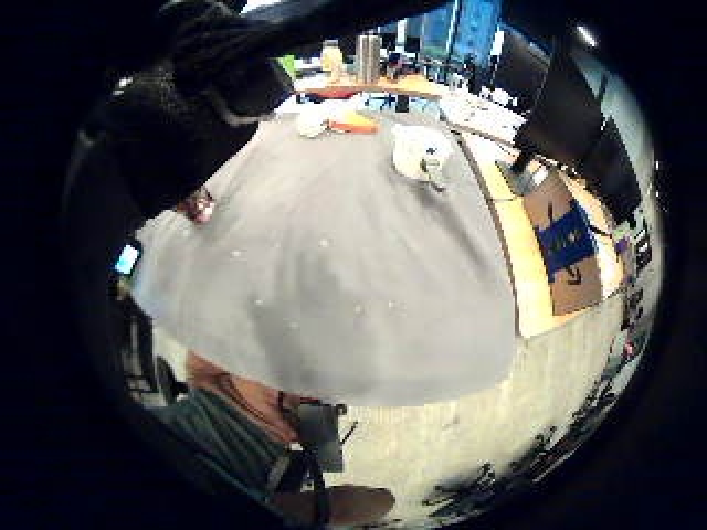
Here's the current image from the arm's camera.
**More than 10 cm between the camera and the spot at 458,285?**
Yes.

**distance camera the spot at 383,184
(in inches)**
13.9 in.

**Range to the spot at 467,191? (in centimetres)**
34.7 cm.

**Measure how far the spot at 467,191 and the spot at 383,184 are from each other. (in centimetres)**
20.1 cm.

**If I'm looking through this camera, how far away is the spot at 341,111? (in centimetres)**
46.4 cm.

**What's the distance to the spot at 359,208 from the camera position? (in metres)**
0.325 m.

